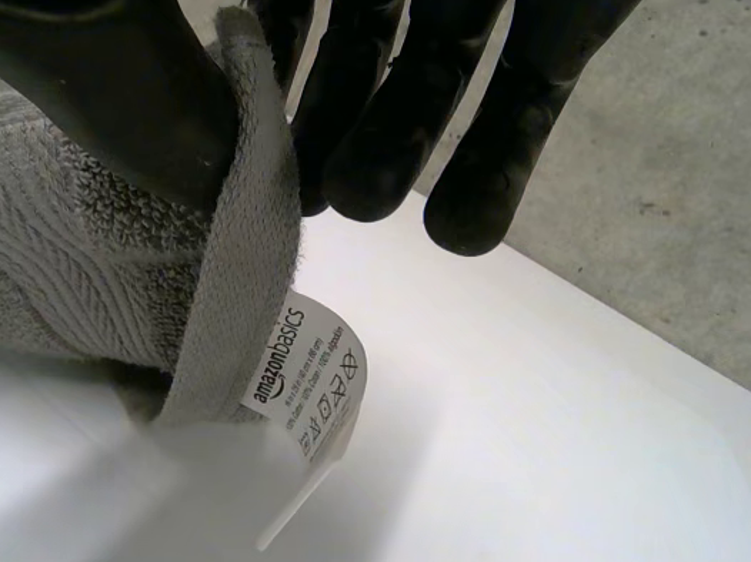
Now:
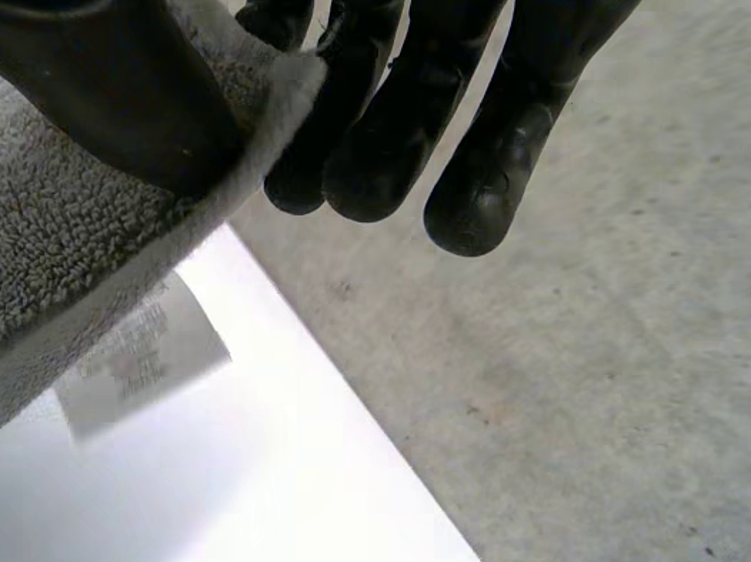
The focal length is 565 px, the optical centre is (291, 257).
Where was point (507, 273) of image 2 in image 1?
[636, 39]
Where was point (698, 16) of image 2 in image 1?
out of view
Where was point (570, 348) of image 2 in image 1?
[741, 88]
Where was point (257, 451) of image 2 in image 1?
[447, 287]
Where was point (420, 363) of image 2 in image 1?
[568, 180]
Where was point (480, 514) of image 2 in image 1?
[694, 319]
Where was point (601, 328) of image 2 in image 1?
out of view
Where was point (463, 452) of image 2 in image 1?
[651, 258]
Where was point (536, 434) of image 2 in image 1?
[732, 202]
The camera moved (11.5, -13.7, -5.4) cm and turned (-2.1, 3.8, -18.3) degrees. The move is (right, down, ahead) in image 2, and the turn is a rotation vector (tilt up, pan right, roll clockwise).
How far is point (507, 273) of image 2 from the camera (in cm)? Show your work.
Match in image 1: (636, 39)
Lens distortion: small
With the camera's turn undone = (636, 39) rotated by (2.1, -3.8, 18.3) degrees = (642, 135)
Shift in y = 135 - 273 = -138 px
Pixels from centre = 135 - 257 = -122 px
Depth = (focal length × move down - pixels from centre × move ahead) / shift = (565 × (-13.7) - (-122) × (-5.4)) / (-138) = (-7740.5 - 658.8) / (-138) = -8399.3 / (-138) = 60.9 cm
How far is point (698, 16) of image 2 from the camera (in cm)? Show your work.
Match in image 1: out of view, so can't triangulate
Estimated depth ≈ 50.7 cm
